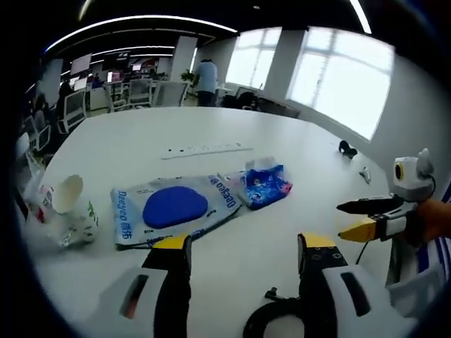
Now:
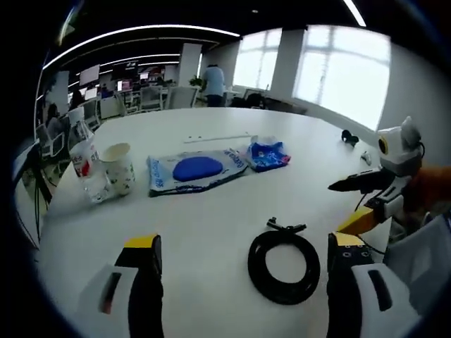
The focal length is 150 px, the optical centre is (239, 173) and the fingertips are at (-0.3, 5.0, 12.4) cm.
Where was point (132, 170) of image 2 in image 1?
[93, 212]
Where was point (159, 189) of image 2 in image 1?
[126, 243]
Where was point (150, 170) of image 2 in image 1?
[115, 210]
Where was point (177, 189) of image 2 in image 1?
[148, 242]
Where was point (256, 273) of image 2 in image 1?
out of view
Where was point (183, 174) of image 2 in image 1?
[156, 218]
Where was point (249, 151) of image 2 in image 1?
[243, 180]
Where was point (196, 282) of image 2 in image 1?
out of view
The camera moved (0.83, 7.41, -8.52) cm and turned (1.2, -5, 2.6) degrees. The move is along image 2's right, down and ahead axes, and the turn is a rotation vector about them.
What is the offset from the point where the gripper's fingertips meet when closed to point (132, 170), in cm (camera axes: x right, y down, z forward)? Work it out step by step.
Same point in image 1: (93, 212)
Lens distortion: too large to triangulate
Depth ≈ 22.7 cm
Right of the camera ≈ -19.9 cm
Down from the camera ≈ -0.6 cm
From the fingertips = (right, down, depth) − fingertips = (-19.9, -0.6, 22.7) − (-0.3, 5.0, 12.4) = (-19.6, -5.6, 10.3) cm
Would the fingertips close on that exact spot? no
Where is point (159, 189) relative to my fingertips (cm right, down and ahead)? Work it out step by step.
Same point in image 1: (126, 243)
Lens distortion: too large to triangulate
Depth ≈ 23.9 cm
Right of the camera ≈ -14.3 cm
Down from the camera ≈ 2.9 cm
From the fingertips = (right, down, depth) − fingertips = (-14.3, 2.9, 23.9) − (-0.3, 5.0, 12.4) = (-14.0, -2.1, 11.5) cm
Would the fingertips close on that exact spot? no
